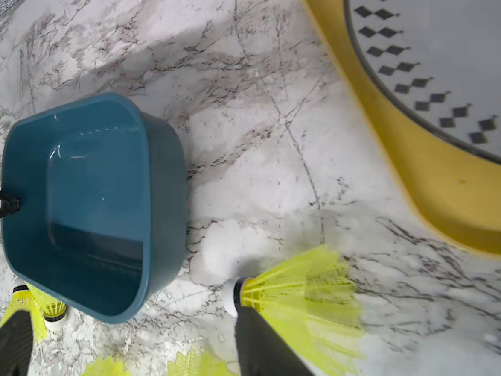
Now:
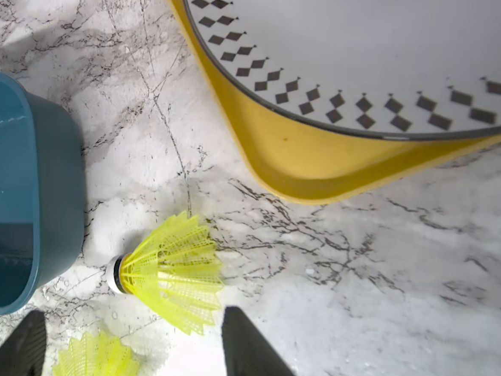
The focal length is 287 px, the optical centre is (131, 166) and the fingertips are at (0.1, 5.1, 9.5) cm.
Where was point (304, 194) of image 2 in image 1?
[489, 246]
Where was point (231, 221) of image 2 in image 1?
[378, 263]
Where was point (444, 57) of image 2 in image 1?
out of view
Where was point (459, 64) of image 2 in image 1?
out of view
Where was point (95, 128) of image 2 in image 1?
[213, 148]
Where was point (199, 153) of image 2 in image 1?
[339, 185]
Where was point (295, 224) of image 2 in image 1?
[469, 279]
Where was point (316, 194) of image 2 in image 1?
out of view
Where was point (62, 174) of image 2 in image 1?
[170, 192]
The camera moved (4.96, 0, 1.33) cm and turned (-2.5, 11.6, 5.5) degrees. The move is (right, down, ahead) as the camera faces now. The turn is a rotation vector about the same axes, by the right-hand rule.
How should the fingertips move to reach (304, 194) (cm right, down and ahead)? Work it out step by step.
Same point in image 1: (489, 246)
Lens distortion: small
Without the rotation = (489, 246) rotated by (2.5, -11.6, -5.5) degrees = (371, 194)
Parallax in x = 371 − 304 = 67 px
Pixels from centre = 371 − 131 = 240 px
Depth = (focal length × move right − pixels from centre × move ahead) ÷ parallax = (287 × 4.96 − 240 × 1.33) ÷ 67 = (1423.52 − 319.2) ÷ 67 = 1104.32 ÷ 67 = 16.5 cm
Right of the camera = (x − centre x) × depth ÷ focal length = (304 − 131) × 16.5 ÷ 287 = 9.9 cm
Down from the camera = (y − centre y) × depth ÷ focal length = (194 − 166) × 16.5 ÷ 287 = 1.6 cm
Offset = (right, down, depth) − fingertips = (9.9, 1.6, 16.5) − (0.1, 5.1, 9.5) = (9.8, -3.5, 7.0) cm
Between the fingers? no
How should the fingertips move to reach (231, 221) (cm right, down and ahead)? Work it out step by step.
Same point in image 1: (378, 263)
Lens distortion: small
Without the rotation = (378, 263) rotated by (2.5, -11.6, -5.5) degrees = (295, 219)
Parallax in x = 295 − 231 = 64 px
Pixels from centre = 295 − 131 = 164 px
Depth = (focal length × move right − pixels from centre × move ahead) ÷ parallax = (287 × 4.96 − 164 × 1.33) ÷ 64 = (1423.52 − 218.12) ÷ 64 = 1205.4 ÷ 64 = 18.8 cm
Right of the camera ≈ 6.6 cm
Down from the camera ≈ 3.4 cm
Offset = (right, down, depth) − fingertips = (6.6, 3.4, 18.8) − (0.1, 5.1, 9.5) = (6.5, -1.7, 9.3) cm
Between the fingers? no
